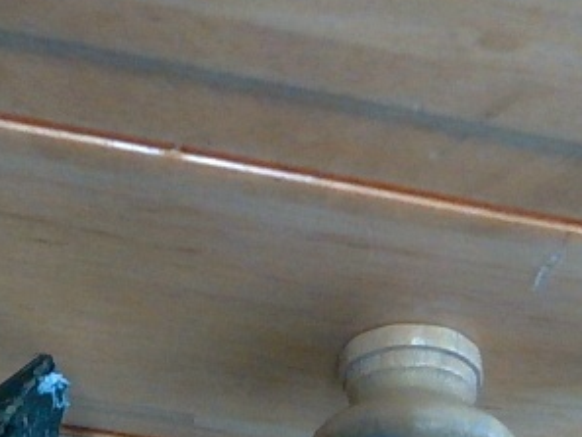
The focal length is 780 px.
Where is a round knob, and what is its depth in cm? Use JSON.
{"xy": [416, 432], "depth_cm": 8.6}
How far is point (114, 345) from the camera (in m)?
0.11
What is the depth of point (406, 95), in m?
0.07
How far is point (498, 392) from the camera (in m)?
0.11
